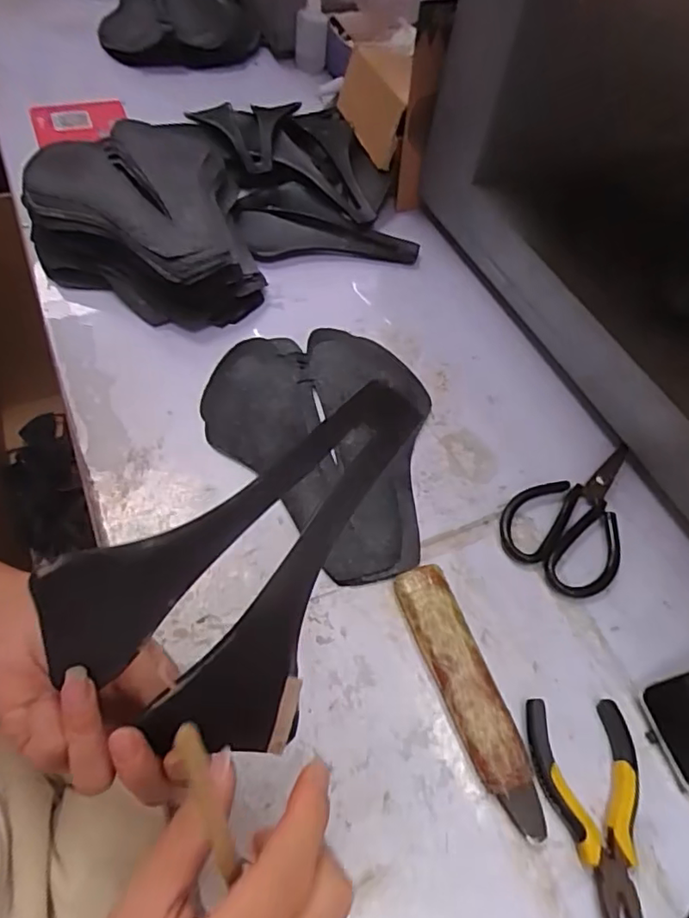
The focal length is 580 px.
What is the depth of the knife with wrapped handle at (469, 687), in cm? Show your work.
Opposite edges: (410, 570), (539, 841)
Real size ≈ 21.5 cm
Apparent size = √((539 − 410)² + (841 − 570)²) = 300 px
Depth = focal length × real size / apparent size = 580 × 21.5 / 300 = 41.6 cm
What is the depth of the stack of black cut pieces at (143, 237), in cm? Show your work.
Opposite edges: (21, 201), (235, 201)
Real size ≈ 23.4 cm
Apparent size = 235 − 21 = 214 px
Depth = focal length × real size / apparent size = 580 × 23.4 / 214 = 63.4 cm
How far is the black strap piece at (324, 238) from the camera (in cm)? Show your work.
Opposite edges: (239, 234), (419, 248)
Real size ≈ 20.9 cm
Apparent size = √((419 − 239)² + (248 − 234)²) = 181 px
Depth = focal length × real size / apparent size = 580 × 20.9 / 181 = 67.0 cm
